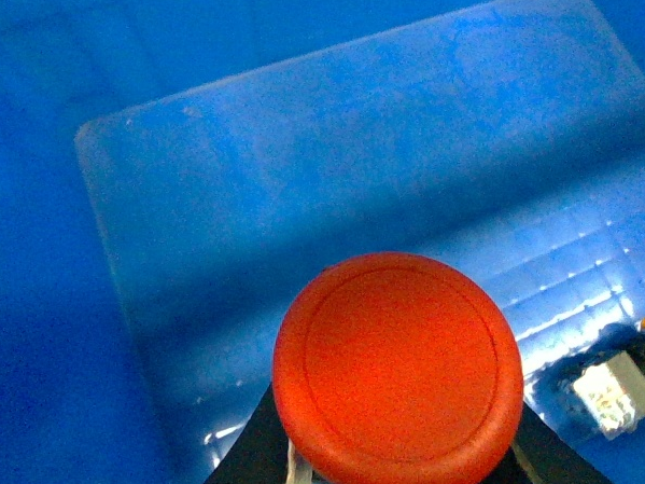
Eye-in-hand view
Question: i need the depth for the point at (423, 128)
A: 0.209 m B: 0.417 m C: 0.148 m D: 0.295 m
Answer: D: 0.295 m

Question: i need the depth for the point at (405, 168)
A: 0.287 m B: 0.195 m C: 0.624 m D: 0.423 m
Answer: A: 0.287 m

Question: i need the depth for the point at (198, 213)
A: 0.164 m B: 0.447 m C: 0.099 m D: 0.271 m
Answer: D: 0.271 m

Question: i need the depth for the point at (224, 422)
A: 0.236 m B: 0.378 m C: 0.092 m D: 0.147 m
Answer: A: 0.236 m

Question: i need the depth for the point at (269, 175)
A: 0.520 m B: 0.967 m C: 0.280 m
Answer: C: 0.280 m

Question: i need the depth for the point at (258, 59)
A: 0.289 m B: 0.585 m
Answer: A: 0.289 m

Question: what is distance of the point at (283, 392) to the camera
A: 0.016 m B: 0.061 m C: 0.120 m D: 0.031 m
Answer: B: 0.061 m

